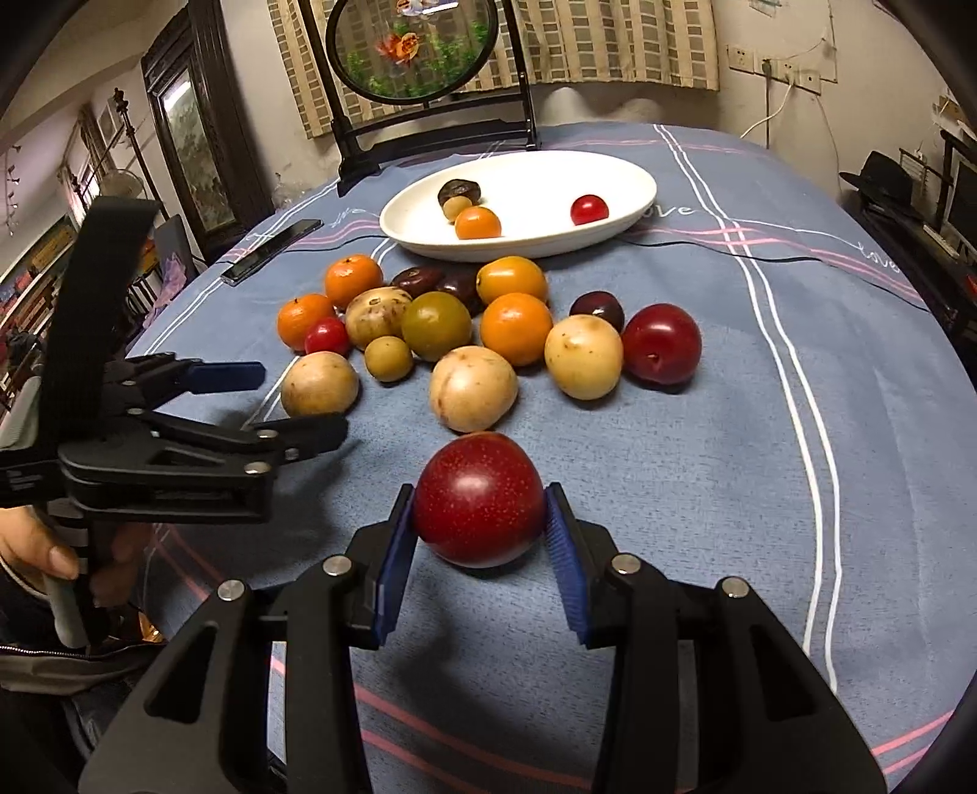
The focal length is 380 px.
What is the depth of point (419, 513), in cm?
10.0
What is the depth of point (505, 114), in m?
0.964
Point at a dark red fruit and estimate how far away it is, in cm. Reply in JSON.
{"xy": [480, 502], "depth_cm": 9.4}
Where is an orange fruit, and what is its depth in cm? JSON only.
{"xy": [517, 320], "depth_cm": 17.4}
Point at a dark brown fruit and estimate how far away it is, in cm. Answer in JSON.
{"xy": [415, 282], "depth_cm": 23.8}
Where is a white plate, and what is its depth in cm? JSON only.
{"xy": [530, 189], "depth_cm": 35.5}
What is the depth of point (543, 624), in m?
0.106
